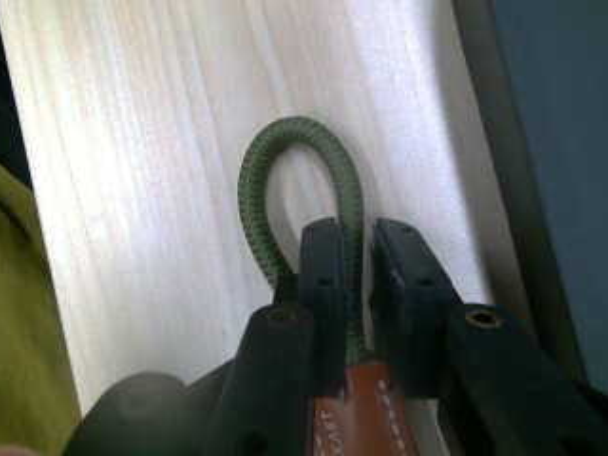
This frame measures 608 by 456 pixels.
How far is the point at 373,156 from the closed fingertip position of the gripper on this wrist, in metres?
0.026

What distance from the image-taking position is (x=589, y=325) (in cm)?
10.0

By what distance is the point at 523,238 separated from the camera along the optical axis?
0.339ft

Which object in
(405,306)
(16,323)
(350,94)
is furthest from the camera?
(16,323)

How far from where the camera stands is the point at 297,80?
11.6 centimetres

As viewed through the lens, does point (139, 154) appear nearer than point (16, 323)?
Yes

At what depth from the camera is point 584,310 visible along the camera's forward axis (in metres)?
0.100

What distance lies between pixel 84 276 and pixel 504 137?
126mm

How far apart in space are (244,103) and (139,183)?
39 mm

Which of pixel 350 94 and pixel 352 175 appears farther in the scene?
pixel 350 94

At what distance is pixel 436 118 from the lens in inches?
4.29

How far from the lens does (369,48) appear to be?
0.113 metres

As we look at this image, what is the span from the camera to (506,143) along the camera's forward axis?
0.339 ft

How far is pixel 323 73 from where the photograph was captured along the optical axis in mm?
115

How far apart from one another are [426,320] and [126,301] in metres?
0.091

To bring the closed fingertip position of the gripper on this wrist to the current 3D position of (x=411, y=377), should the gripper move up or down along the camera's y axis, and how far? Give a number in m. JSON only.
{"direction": "down", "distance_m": 0.021}

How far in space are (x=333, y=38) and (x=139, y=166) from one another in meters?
0.067

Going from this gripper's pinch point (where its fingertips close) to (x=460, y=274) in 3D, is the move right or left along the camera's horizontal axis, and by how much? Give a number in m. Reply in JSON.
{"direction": "right", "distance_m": 0.028}

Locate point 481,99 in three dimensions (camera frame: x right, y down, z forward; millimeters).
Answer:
(47, -34, 106)

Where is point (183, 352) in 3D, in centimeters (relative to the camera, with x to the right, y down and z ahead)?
(-3.5, 3.6, 12.1)

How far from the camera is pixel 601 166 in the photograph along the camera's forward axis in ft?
0.326

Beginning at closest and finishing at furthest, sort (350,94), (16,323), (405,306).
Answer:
(405,306), (350,94), (16,323)

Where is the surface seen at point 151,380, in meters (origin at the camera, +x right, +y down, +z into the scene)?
(-0.022, 0.022, 0.061)

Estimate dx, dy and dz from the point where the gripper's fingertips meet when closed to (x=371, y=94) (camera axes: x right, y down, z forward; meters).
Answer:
(0.005, -0.043, 0.000)

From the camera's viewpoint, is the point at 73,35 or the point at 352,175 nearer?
the point at 352,175

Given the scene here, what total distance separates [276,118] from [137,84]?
4.4 centimetres
